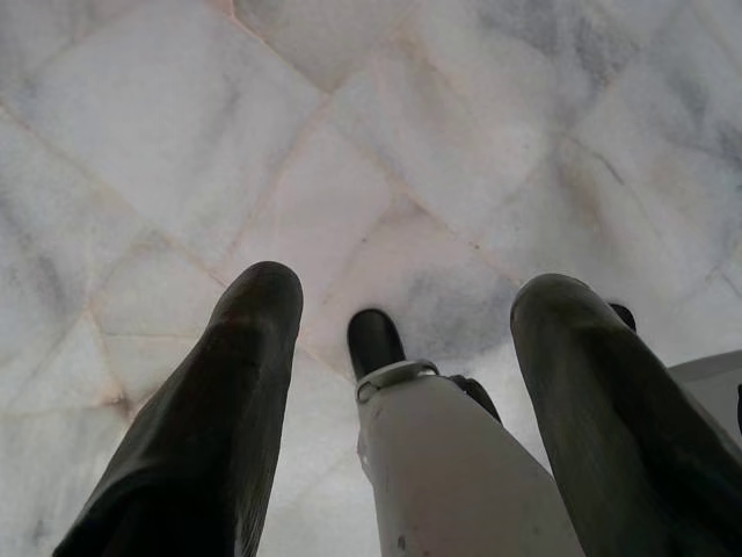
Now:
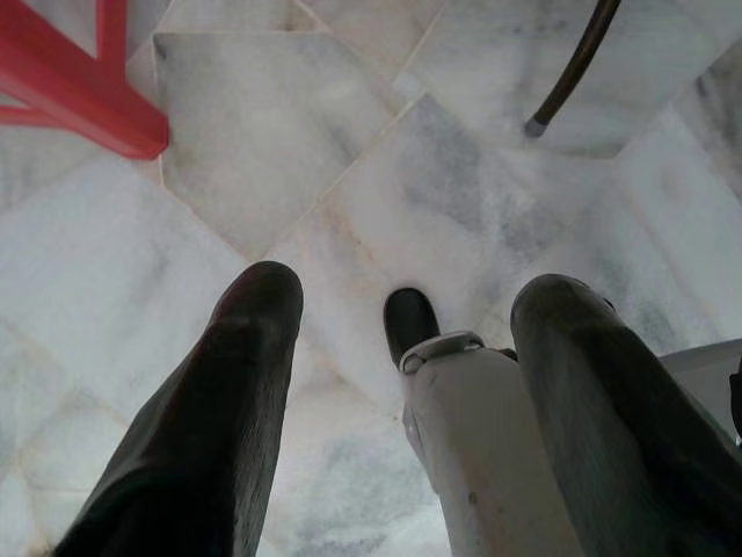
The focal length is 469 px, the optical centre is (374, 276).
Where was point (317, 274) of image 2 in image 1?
[392, 102]
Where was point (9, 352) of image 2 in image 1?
[78, 193]
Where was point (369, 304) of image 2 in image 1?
[445, 132]
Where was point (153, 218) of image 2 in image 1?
[224, 50]
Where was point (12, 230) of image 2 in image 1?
[78, 67]
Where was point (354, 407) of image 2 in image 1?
[434, 238]
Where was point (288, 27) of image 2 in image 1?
out of view
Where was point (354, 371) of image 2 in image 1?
[433, 201]
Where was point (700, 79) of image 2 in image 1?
out of view
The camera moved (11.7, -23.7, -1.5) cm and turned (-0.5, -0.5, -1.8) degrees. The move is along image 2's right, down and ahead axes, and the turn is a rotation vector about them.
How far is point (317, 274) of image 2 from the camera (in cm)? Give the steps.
Match in image 1: (392, 102)
Lens distortion: small
With the camera's turn undone = (392, 102) rotated by (0.5, 0.5, 1.8) degrees = (402, 98)
Shift in y = 98 - 274 = -176 px
Pixels from centre = 98 - 276 = -178 px
Depth = (focal length × move down - pixels from centre × move ahead) / shift = (469 × (-23.7) - (-178) × (-1.5)) / (-176) = (-11115.3 - 267) / (-176) = -11382.3 / (-176) = 64.7 cm
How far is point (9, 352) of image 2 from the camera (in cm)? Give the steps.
Match in image 1: (78, 193)
Lens distortion: small
With the camera's turn undone = (78, 193) rotated by (0.5, 0.5, 1.8) degrees = (86, 180)
Shift in y = 180 - 352 = -172 px
Pixels from centre = 180 - 276 = -96 px
Depth = (focal length × move down - pixels from centre × move ahead) / shift = (469 × (-23.7) - (-96) × (-1.5)) / (-172) = (-11115.3 - 144) / (-172) = -11259.3 / (-172) = 65.5 cm
